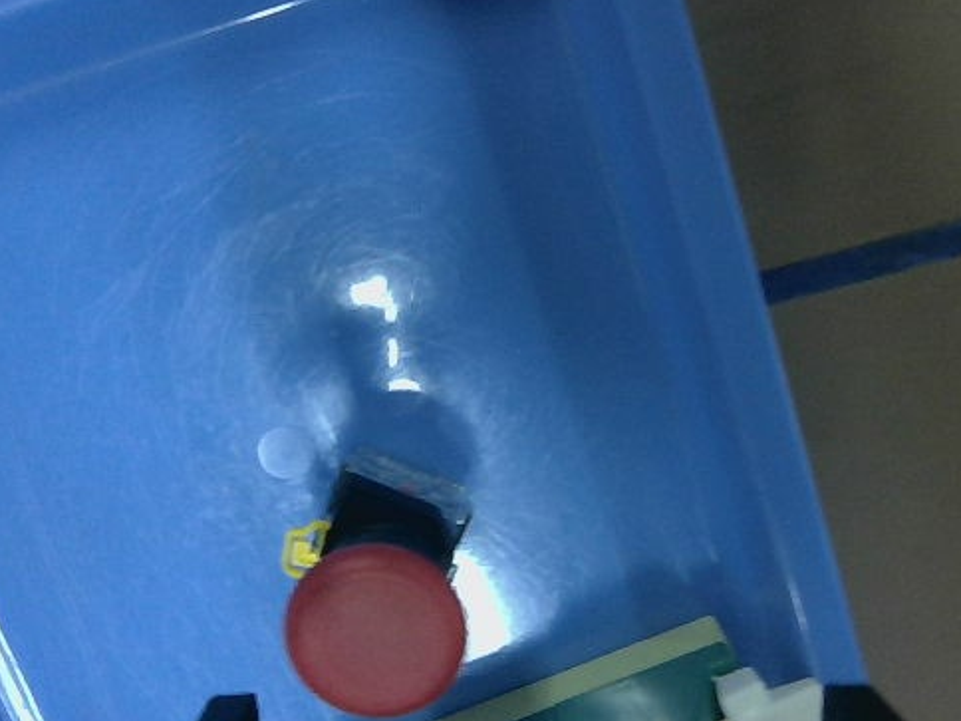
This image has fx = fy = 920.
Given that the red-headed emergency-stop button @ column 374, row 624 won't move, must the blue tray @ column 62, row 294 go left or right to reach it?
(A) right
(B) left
(A) right
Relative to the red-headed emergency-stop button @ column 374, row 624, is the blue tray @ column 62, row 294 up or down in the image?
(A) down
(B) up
(B) up
